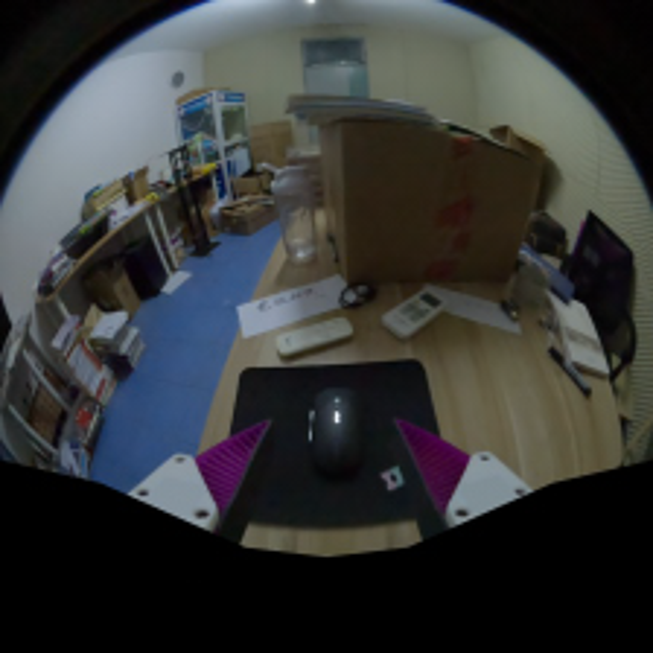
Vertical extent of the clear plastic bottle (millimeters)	205
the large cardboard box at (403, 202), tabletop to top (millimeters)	296
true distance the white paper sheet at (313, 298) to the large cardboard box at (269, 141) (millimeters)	2878
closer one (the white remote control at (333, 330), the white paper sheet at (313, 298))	white remote control
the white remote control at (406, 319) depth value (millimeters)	392
